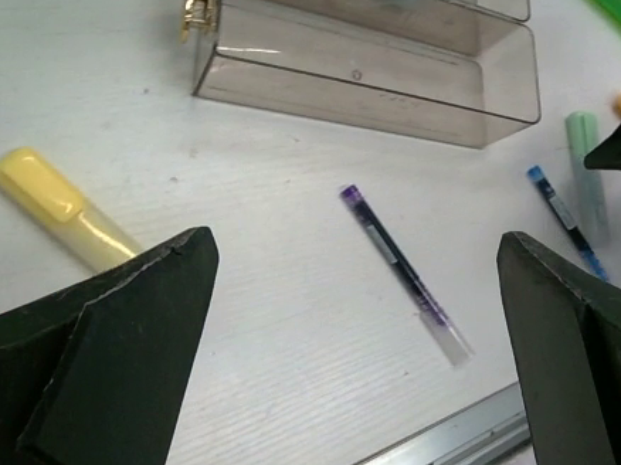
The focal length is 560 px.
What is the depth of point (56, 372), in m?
0.078
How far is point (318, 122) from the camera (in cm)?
37.5
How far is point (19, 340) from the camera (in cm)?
7.4
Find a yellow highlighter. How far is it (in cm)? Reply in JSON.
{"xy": [24, 175], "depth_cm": 27.4}
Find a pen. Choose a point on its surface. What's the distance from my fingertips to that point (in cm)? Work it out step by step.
Where the fingertips would meet: at (355, 242), depth ≈ 14.9 cm
Pen: at (434, 316), depth ≈ 37.5 cm
Ahead = object depth − fingertip depth = 37.5 − 14.9 = 22.6 cm
Right of the fingertips ≈ 4.5 cm
Down from the fingertips ≈ 7.5 cm
Distance = √(ahead² + right² + down²) = √(22.6² + 4.5² + 7.5²) = 24.2 cm
